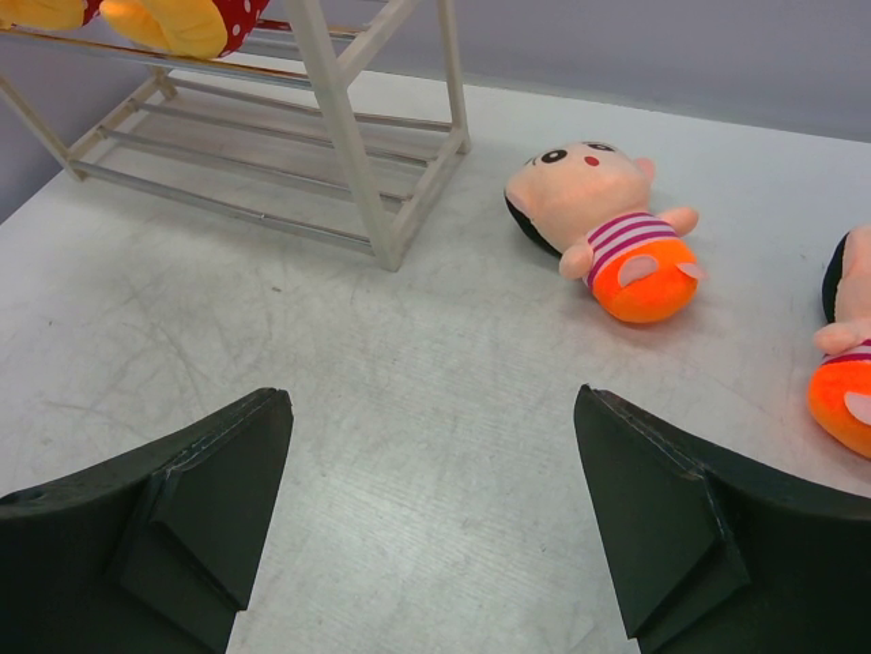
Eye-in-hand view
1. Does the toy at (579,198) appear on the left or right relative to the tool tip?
Right
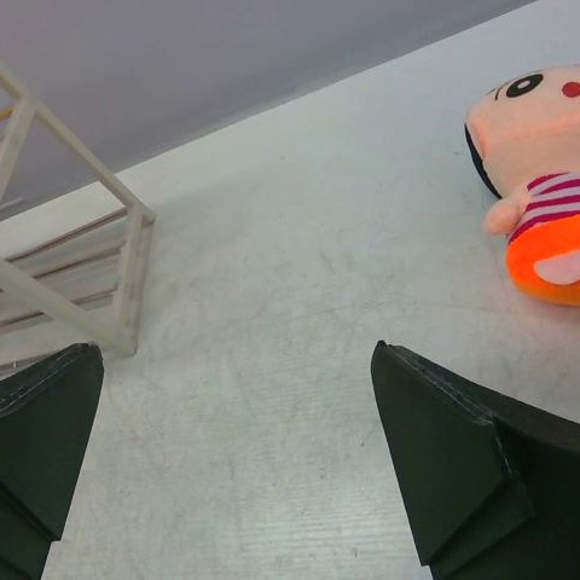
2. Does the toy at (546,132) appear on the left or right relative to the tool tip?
Right
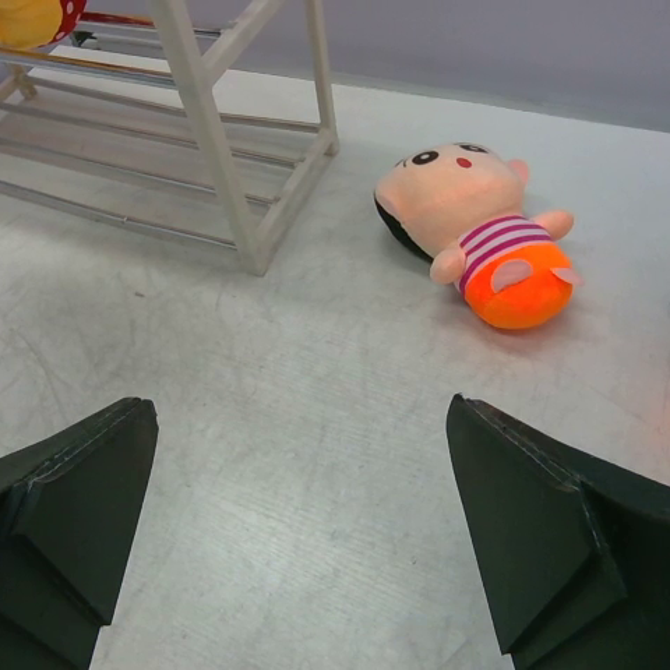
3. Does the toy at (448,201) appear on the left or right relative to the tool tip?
Right
